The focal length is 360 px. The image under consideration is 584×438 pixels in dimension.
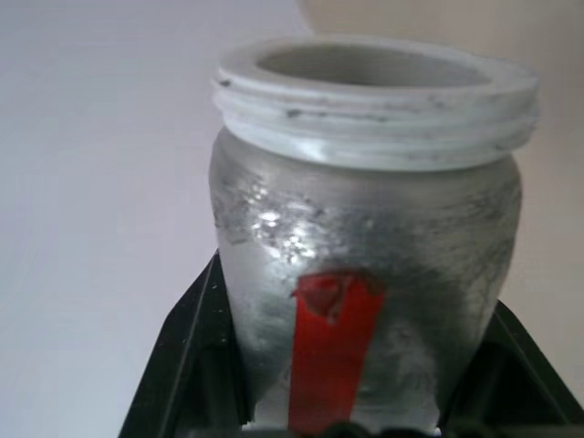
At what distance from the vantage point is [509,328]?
0.064 metres

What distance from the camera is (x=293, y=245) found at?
54 mm

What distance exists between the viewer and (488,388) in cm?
6.2

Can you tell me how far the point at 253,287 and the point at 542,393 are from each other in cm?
5.0

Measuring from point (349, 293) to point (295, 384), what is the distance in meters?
0.019

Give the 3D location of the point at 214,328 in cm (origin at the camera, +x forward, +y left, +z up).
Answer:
(6.1, 1.3, -1.8)

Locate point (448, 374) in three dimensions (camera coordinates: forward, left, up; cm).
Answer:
(6.1, -2.7, -2.6)

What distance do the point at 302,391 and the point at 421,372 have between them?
20 millimetres

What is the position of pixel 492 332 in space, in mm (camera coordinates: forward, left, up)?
(62, -35, -20)

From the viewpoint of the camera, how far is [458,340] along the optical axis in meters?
0.059

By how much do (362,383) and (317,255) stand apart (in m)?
0.023

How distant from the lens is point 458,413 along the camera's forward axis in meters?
0.065

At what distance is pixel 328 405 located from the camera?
60mm

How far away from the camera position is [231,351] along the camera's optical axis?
0.199 feet

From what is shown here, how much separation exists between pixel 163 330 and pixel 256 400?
0.022 meters

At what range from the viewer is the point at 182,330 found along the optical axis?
6.1 centimetres

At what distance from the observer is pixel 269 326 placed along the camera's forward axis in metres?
0.057
